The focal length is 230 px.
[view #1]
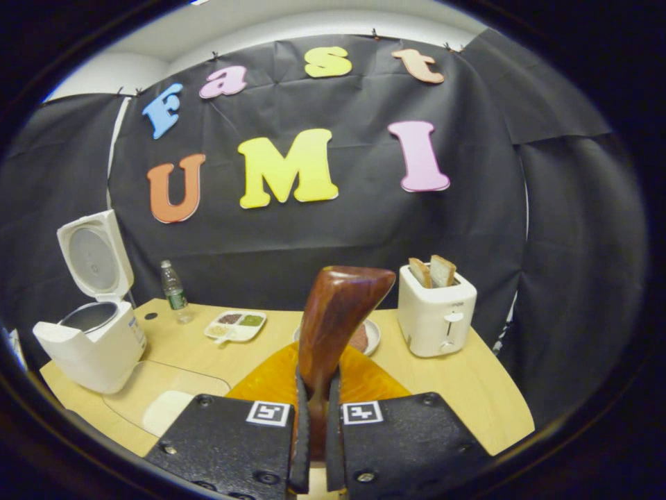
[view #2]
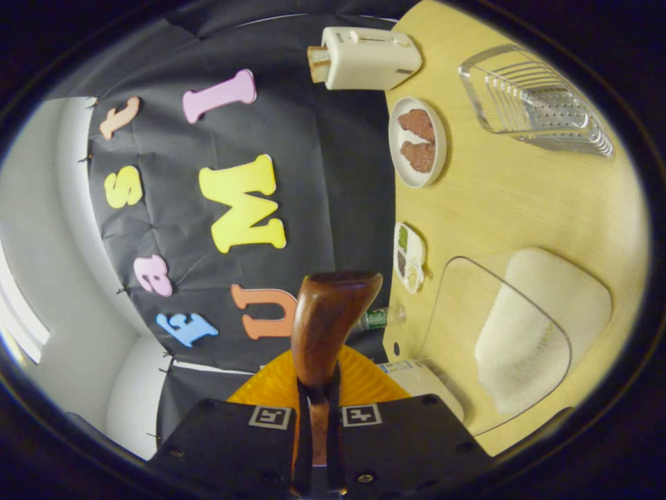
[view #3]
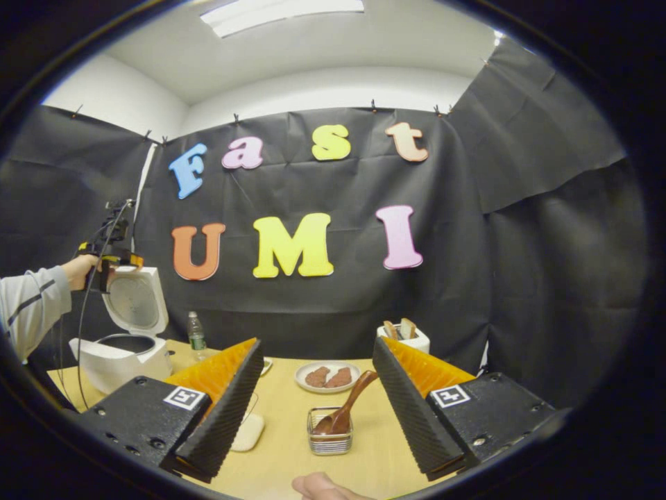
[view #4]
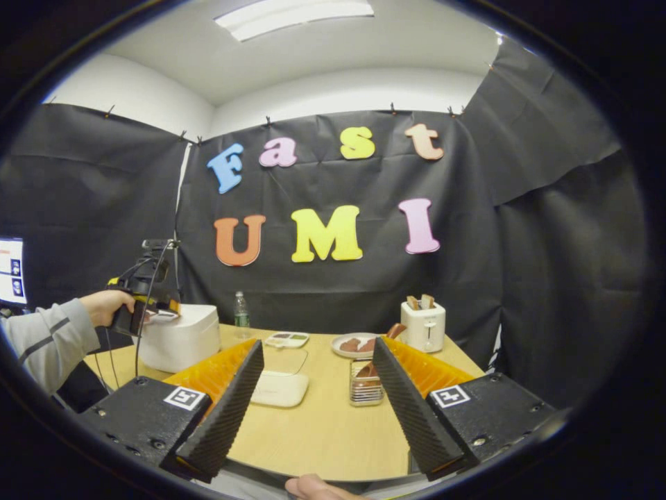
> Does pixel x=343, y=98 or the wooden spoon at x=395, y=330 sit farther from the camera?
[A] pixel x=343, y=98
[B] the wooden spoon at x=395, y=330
[A] pixel x=343, y=98
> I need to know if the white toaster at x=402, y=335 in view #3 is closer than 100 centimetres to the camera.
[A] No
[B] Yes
[B] Yes
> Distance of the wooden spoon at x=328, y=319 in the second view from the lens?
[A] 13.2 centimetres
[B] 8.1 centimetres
[B] 8.1 centimetres
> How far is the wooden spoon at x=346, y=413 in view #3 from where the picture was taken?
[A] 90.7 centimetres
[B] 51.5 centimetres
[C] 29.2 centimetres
[C] 29.2 centimetres
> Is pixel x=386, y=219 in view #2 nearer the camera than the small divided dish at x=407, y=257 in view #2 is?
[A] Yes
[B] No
[B] No
